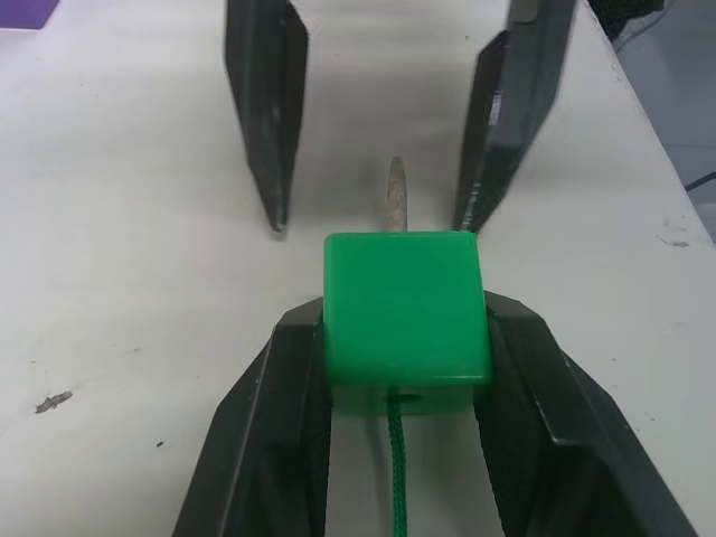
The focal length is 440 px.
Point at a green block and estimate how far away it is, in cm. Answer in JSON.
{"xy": [404, 299], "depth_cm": 7.6}
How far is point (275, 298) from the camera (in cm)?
10.4
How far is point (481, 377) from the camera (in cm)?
7.1
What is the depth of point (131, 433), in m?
0.089
